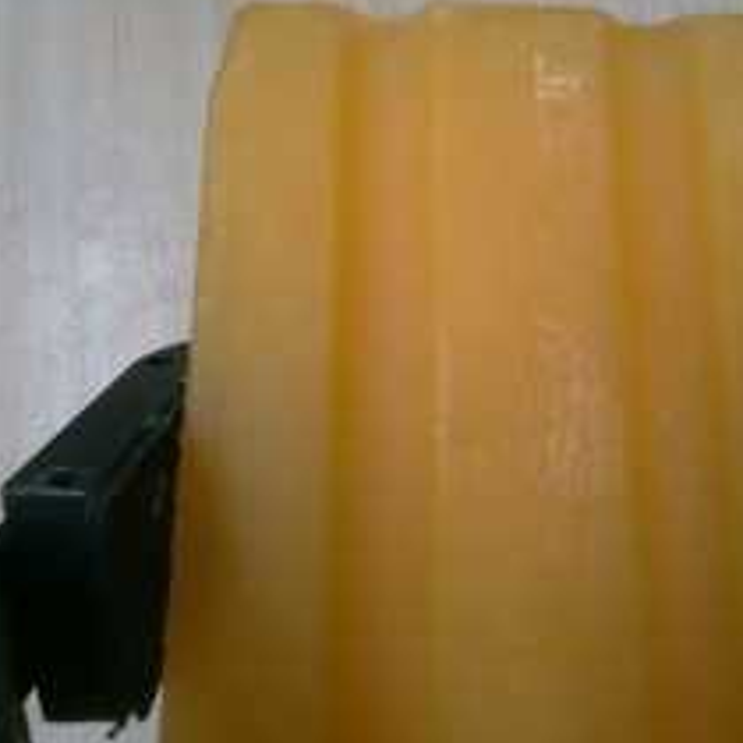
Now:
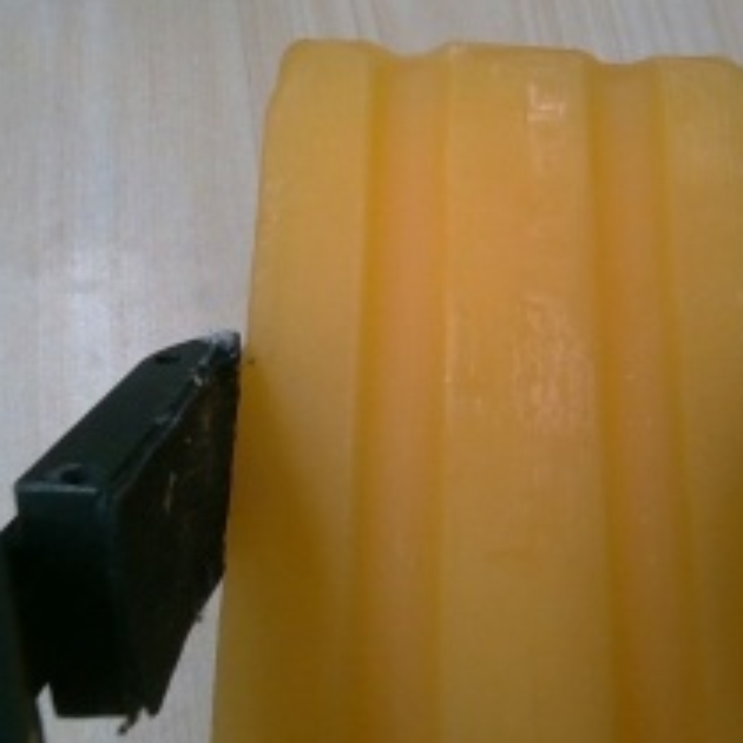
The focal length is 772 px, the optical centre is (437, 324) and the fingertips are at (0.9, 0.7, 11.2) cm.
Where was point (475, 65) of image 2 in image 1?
[468, 30]
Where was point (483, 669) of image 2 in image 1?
out of view
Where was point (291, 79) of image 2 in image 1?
[239, 53]
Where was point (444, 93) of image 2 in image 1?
[429, 66]
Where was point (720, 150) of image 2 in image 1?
out of view
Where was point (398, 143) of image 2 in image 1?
[369, 129]
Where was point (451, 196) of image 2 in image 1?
[431, 193]
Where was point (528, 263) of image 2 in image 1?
[538, 280]
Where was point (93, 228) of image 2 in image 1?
[49, 214]
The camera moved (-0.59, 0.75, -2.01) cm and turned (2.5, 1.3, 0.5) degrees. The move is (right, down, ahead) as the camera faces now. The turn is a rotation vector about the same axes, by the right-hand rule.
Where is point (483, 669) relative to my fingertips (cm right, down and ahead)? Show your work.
In image 1: out of view, so can't triangulate
Estimated depth ≈ 10.2 cm
Right of the camera = (x - centre x) * depth / focal length = (483 - 437) * 10.2 / 772 = 0.6 cm
Down from the camera = (y - centre y) * depth / focal length = (669 - 324) * 10.2 / 772 = 4.6 cm
From the fingertips = (right, down, depth) - fingertips = (0.6, 4.6, 10.2) - (0.9, 0.7, 11.2) = (-0.3, 3.9, -1.0) cm
Between the fingers? no
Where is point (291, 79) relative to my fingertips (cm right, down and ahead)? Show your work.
In image 1: (239, 53)
Lens distortion: small
With the camera's turn undone = (239, 53) rotated by (-2.5, -1.3, -0.5) degrees = (221, 91)
Disparity in x = 221 - 291 = -70 px
Pixels from centre = 221 - 437 = -216 px
Depth = (focal length * move right - pixels from centre * move ahead) / disparity = (772 * (-0.59) - (-216) * (-2.01)) / (-70) = (-455.48 - 434.16) / (-70) = -889.64 / (-70) = 12.7 cm
Right of the camera = (x - centre x) * depth / focal length = (291 - 437) * 12.7 / 772 = -2.4 cm
Down from the camera = (y - centre y) * depth / focal length = (79 - 324) * 12.7 / 772 = -4.0 cm
From the fingertips = (right, down, depth) - fingertips = (-2.4, -4.0, 12.7) - (0.9, 0.7, 11.2) = (-3.3, -4.7, 1.5) cm
Between the fingers? no
